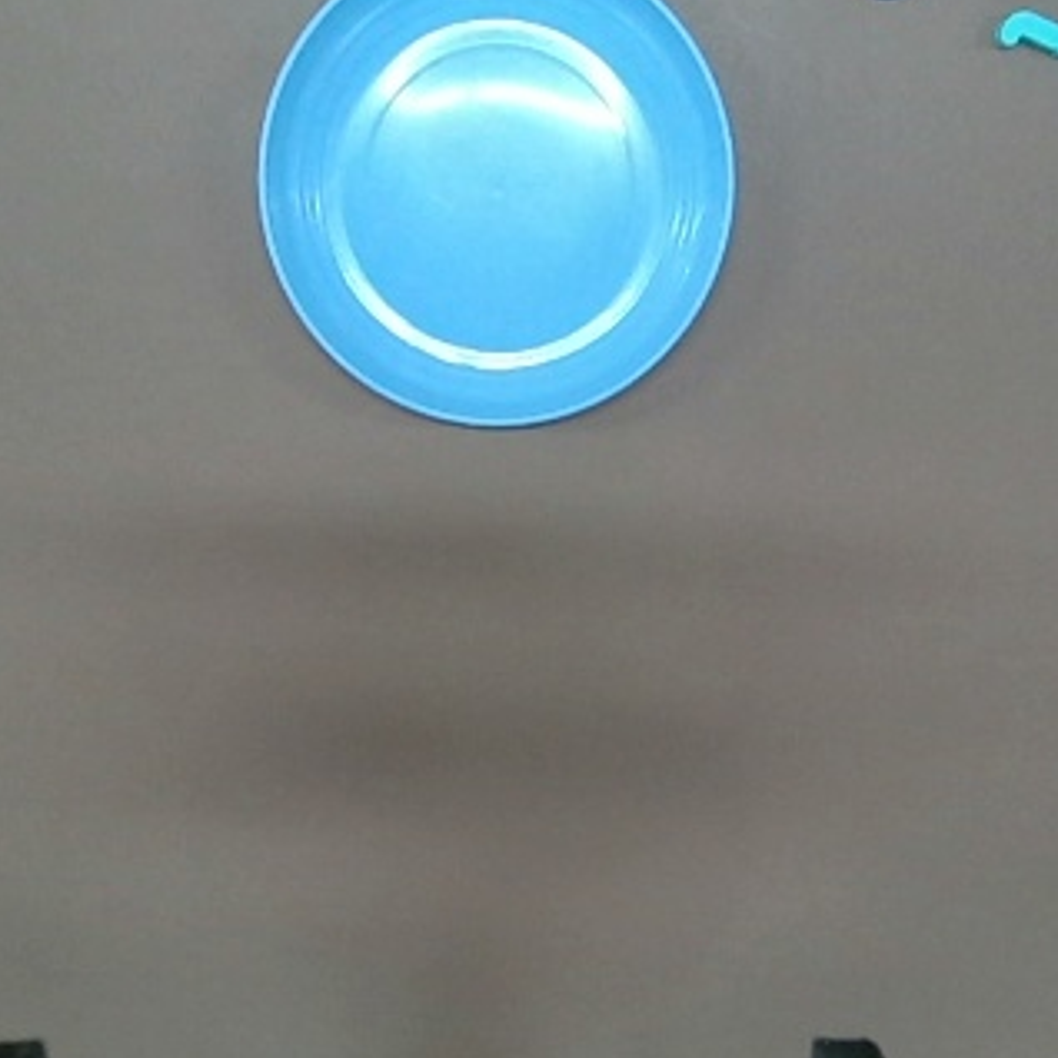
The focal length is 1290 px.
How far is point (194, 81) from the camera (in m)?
0.55
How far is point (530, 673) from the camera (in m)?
0.62
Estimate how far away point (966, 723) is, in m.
0.62
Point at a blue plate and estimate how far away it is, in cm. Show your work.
Position in the image: (494, 134)
Edges: (261, 179), (733, 179)
Size in pixels = 733 - 261 = 472 px
Real size ≈ 19.7 cm
Depth = focal length × real size / size in pixels = 1290 × 19.7 / 472 = 53.8 cm
